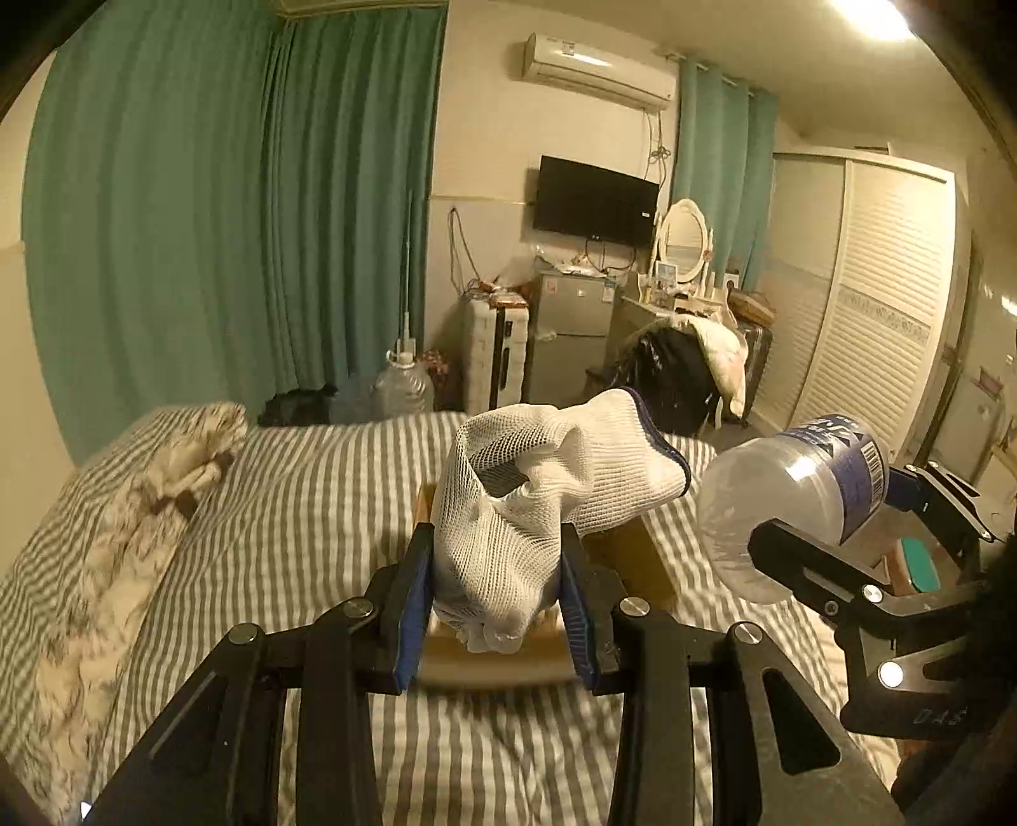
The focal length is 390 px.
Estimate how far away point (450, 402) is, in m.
2.044
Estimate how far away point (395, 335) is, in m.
2.156
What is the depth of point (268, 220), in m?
1.602
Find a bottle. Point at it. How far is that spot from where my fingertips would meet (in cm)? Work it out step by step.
Where the fingertips would meet: at (493, 536), depth ≈ 13.1 cm
Bottle: at (404, 391), depth ≈ 161.8 cm
Ahead = object depth − fingertip depth = 161.8 − 13.1 = 148.7 cm
Right of the fingertips ≈ -37.6 cm
Down from the fingertips ≈ -21.5 cm
Straight-line distance = √(ahead² + right² + down²) = √(148.7² + (-37.6)² + (-21.5)²) = 154.9 cm
